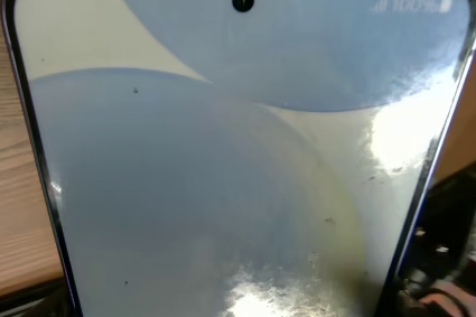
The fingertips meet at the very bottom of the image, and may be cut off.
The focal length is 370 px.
jaw tip to the phone at pixel (239, 98) distance	2 inches.
